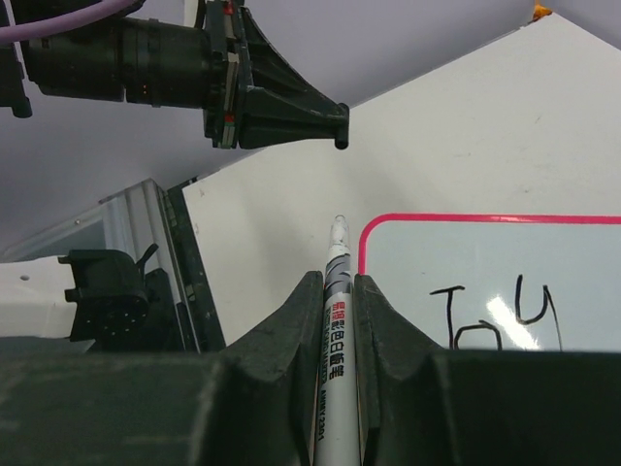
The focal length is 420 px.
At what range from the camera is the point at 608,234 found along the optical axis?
272 mm

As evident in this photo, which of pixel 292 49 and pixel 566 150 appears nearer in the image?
pixel 566 150

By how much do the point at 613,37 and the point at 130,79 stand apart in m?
0.709

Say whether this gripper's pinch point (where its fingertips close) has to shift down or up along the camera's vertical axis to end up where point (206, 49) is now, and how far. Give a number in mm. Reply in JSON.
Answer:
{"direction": "up", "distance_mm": 141}

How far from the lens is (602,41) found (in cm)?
62.4

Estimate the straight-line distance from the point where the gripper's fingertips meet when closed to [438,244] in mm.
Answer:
183

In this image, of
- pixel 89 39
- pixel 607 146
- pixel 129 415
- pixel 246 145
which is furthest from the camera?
pixel 607 146

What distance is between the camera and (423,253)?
31.4 centimetres

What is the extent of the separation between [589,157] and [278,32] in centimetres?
45.9

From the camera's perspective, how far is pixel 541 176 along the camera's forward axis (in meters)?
0.516

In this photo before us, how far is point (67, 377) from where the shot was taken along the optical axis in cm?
3.3

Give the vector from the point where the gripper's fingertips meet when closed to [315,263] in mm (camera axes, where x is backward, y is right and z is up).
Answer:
(-387, -2, -20)

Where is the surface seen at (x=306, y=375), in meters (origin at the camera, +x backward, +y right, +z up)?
(-0.077, -0.001, -0.026)

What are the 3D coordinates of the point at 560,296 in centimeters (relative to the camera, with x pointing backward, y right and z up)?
(-28.1, 17.6, -4.5)

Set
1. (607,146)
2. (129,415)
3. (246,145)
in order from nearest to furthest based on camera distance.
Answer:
(129,415) < (246,145) < (607,146)

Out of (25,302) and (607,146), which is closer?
(25,302)

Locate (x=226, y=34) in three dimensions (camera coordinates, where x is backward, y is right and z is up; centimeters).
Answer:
(-29.9, -5.8, 13.9)

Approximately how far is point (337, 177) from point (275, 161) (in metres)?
0.112

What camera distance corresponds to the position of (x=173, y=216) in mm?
668

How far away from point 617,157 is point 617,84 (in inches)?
5.68

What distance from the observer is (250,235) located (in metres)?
0.591

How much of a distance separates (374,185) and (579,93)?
13.06 inches

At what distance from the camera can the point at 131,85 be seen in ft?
0.956

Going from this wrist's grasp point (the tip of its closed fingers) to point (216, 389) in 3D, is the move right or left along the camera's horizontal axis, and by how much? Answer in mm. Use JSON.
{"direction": "left", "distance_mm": 17}

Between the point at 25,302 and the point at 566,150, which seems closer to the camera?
the point at 25,302

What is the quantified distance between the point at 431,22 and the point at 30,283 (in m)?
0.668

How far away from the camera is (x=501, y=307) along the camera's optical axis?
294 mm
